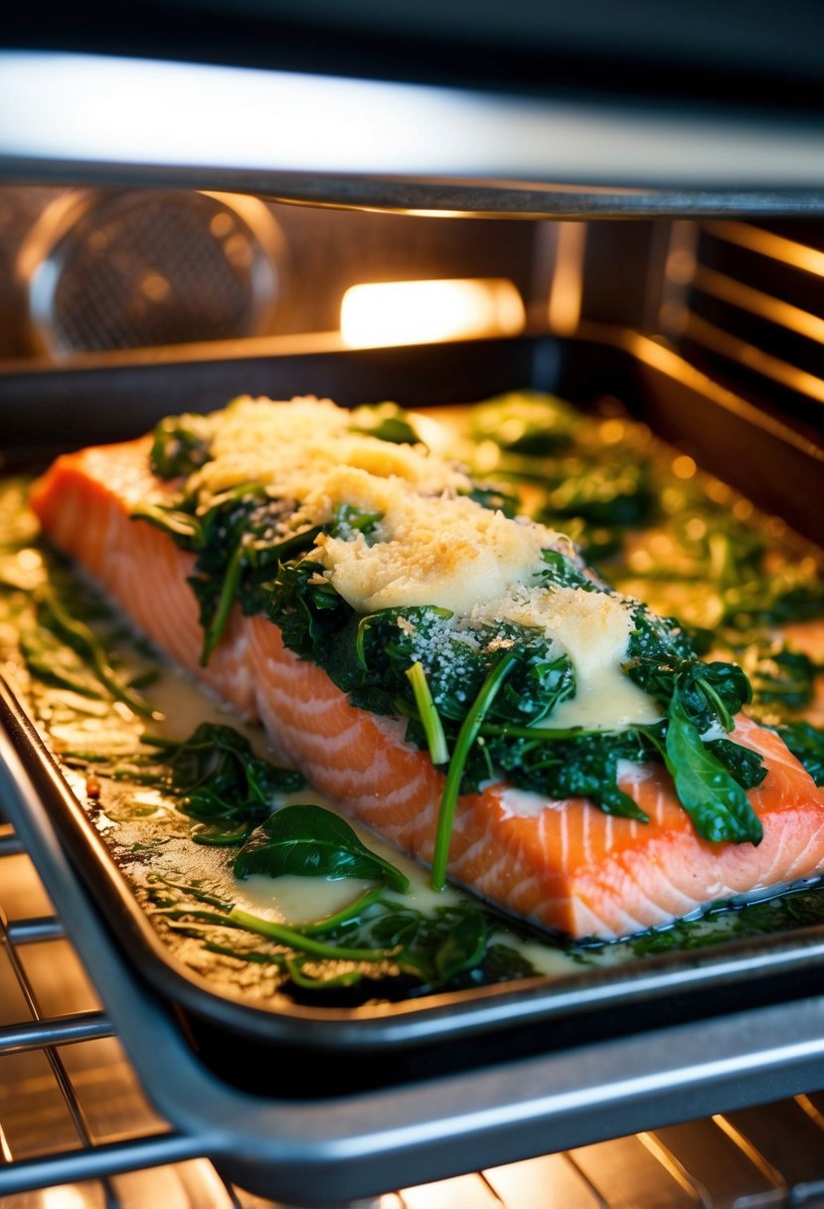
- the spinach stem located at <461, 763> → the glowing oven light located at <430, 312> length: 53 cm.
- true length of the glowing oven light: 9 cm.
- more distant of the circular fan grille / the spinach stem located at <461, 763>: The circular fan grille.
